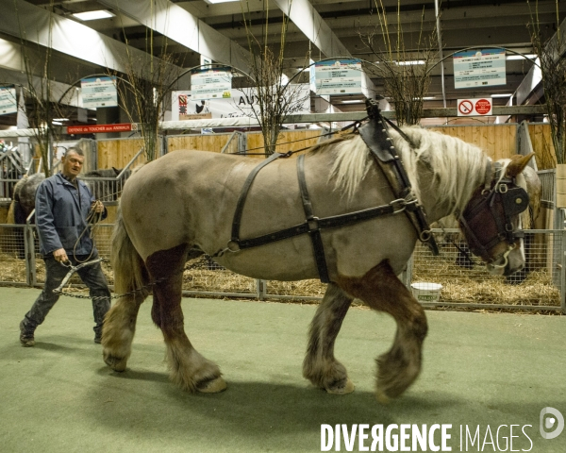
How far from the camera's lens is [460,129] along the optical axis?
598 centimetres

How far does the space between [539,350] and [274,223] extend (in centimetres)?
235

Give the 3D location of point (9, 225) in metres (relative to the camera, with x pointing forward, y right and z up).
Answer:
(5.73, -3.31, 0.02)

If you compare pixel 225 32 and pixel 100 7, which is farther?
pixel 225 32

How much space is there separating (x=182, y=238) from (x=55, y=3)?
21.6 feet

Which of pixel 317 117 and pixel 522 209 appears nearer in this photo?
pixel 522 209

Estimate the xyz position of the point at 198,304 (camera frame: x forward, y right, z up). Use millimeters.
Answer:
(4973, -890, -820)

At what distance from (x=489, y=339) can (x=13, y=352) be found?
3.63 m

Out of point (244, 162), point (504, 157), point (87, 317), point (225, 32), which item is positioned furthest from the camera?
point (225, 32)

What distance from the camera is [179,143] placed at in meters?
6.64

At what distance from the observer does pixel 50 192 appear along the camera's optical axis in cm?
352

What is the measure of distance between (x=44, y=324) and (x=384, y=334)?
3.02 metres

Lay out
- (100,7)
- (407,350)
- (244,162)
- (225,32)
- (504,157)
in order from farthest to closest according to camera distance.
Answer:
(225,32), (100,7), (504,157), (244,162), (407,350)

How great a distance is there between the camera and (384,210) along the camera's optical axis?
7.41 feet

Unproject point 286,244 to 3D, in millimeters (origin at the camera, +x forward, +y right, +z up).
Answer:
(2420, 17, -94)

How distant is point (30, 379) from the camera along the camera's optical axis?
298cm

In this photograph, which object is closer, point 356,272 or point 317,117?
point 356,272

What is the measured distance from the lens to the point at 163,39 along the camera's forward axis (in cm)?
862

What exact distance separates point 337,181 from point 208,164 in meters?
0.79

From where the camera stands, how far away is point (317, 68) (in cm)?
542

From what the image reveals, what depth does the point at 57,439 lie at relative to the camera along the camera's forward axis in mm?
2234

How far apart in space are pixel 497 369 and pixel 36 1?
8.84 meters

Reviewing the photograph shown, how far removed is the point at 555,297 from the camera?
15.0ft
